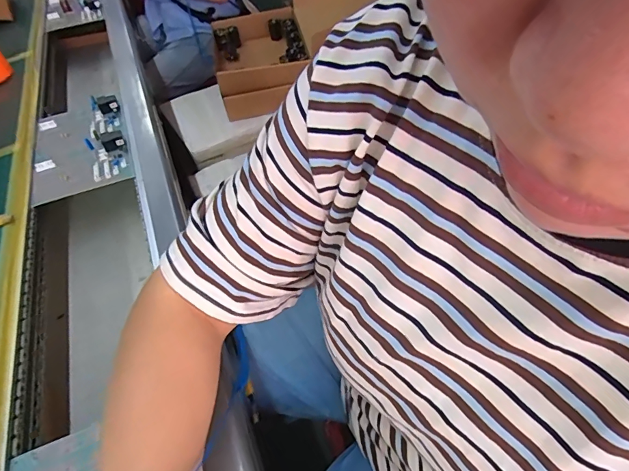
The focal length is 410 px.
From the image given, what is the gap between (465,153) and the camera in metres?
0.208

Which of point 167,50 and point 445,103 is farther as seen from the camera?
point 167,50

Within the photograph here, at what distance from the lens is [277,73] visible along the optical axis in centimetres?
104.1

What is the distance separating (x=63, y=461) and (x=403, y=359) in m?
0.315

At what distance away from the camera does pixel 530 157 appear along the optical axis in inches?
3.56

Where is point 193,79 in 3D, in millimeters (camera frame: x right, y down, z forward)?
(-386, -500, 1311)

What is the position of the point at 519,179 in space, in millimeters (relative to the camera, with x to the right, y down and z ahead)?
(51, -14, 102)

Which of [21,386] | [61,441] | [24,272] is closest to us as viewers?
[61,441]

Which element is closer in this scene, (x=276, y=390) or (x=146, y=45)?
(x=276, y=390)

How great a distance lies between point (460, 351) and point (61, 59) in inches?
49.27

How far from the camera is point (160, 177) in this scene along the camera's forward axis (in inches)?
23.38

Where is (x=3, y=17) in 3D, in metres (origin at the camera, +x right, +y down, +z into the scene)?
(-0.779, -0.547, 1.025)

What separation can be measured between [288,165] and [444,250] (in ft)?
0.365

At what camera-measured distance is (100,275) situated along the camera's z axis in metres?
0.598

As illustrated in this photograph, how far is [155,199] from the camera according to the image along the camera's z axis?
0.559 meters

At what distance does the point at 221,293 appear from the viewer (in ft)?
0.992

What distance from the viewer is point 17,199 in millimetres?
564

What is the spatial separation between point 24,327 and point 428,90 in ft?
1.569

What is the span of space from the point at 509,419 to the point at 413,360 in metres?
0.056

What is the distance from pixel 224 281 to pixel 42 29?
3.568ft

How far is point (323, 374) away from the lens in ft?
1.805

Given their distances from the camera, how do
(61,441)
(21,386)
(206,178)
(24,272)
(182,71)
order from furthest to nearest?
(182,71), (206,178), (24,272), (21,386), (61,441)

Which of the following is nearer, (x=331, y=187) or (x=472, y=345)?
(x=472, y=345)
